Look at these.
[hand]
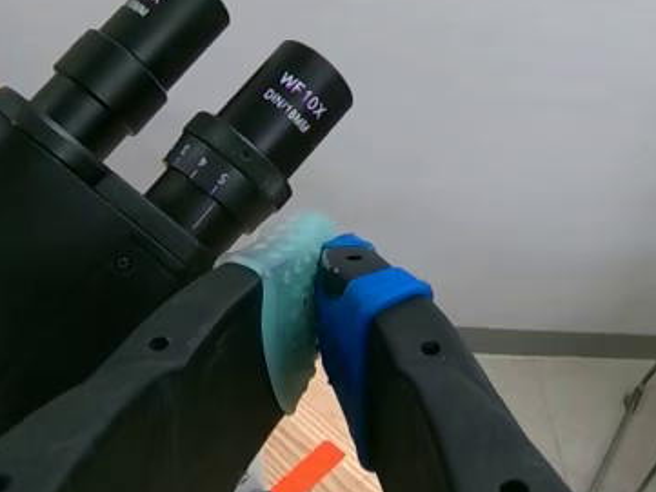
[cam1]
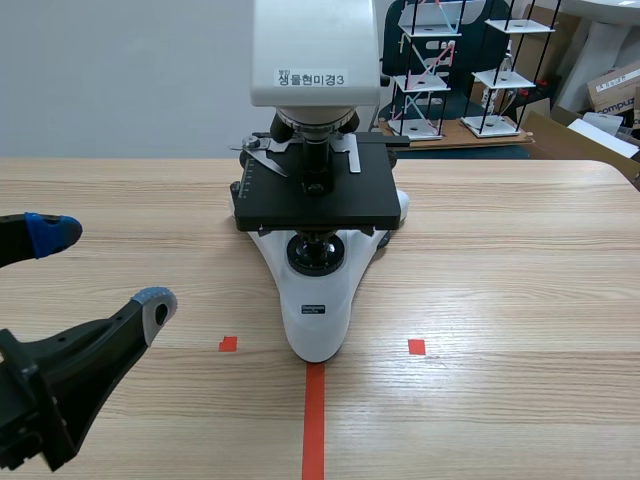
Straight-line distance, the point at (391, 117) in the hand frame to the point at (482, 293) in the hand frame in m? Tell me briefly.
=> About 0.48 metres.
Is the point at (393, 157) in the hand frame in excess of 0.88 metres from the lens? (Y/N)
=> Y.
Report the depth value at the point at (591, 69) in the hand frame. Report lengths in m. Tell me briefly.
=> The depth is 1.07 metres.
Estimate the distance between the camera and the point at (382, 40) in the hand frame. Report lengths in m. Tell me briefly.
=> Roughly 1.05 metres.
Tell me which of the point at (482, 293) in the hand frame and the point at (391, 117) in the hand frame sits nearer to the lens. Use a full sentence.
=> It looks like the point at (391, 117) in the hand frame is nearer.
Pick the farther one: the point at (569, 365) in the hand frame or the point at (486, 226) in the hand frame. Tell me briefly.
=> It's the point at (569, 365) in the hand frame.
